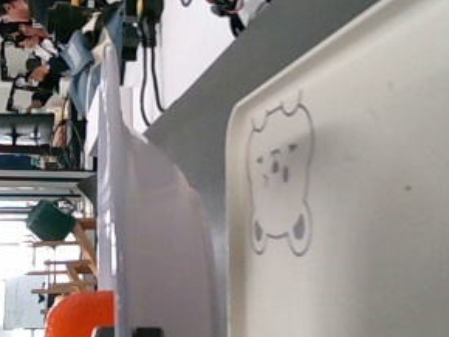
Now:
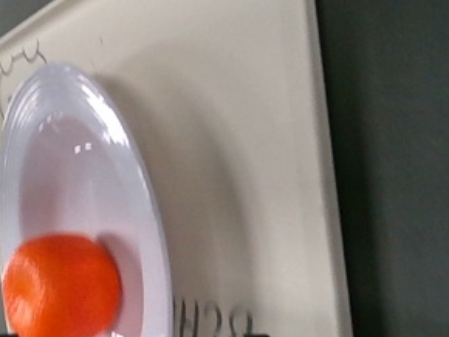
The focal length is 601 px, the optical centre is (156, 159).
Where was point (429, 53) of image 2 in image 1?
out of view
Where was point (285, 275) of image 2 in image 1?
out of view
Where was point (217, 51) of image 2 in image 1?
out of view
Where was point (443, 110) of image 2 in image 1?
out of view
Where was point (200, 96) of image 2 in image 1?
out of view
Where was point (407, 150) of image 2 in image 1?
out of view
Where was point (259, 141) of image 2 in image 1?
out of view
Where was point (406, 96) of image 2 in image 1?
out of view
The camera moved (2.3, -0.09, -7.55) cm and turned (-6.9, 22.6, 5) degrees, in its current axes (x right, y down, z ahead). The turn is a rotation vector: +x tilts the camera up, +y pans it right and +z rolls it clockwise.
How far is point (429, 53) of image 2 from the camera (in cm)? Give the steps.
In image 1: out of view, so can't triangulate
Estimated depth: about 18.9 cm
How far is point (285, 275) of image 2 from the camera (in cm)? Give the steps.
In image 1: out of view, so can't triangulate
Estimated depth: about 24.6 cm
